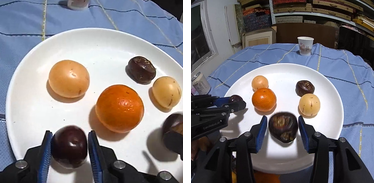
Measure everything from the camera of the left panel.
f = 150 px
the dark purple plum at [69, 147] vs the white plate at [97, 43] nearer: dark purple plum
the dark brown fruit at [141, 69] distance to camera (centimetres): 19
